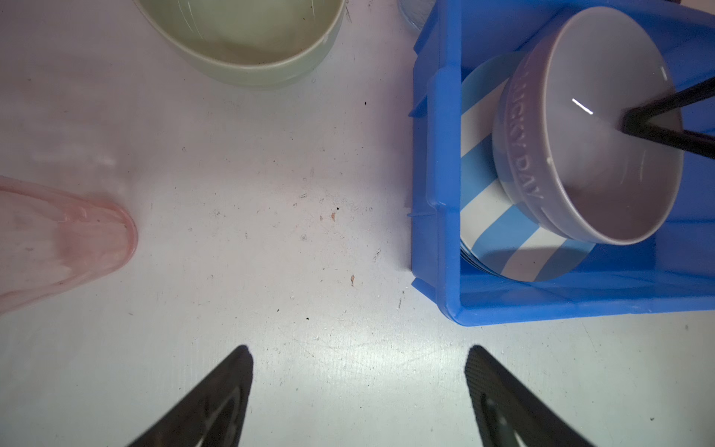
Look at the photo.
In camera coordinates, the surface at (113, 219) has a depth of 20.0 centimeters.
The distance from the camera to the pink tumbler located at (65, 239) is 15.5 centimeters.
The z-distance from the camera to the surface at (618, 325) is 31.5 centimeters.
In camera coordinates, the surface at (182, 51) has a depth of 16.9 centimeters.
The camera is separated from the surface at (223, 402) by 7.6 centimeters.
